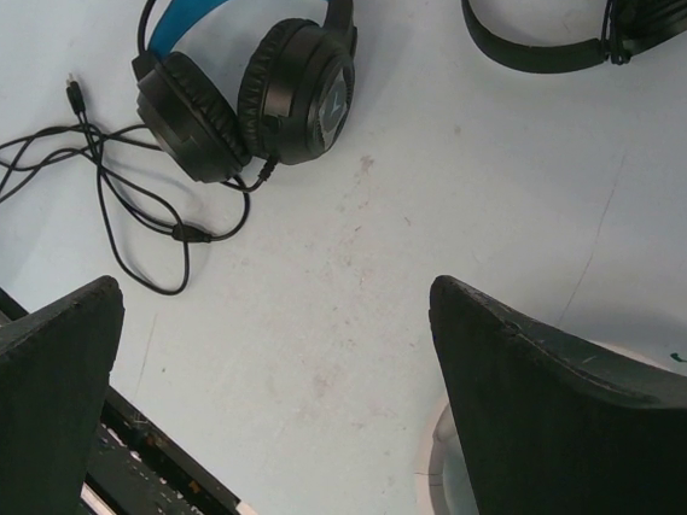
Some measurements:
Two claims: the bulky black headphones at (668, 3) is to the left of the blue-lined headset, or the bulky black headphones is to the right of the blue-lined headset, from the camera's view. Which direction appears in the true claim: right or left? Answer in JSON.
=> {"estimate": "right"}
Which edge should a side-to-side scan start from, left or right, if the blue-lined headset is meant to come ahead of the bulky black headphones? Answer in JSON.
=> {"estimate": "left"}
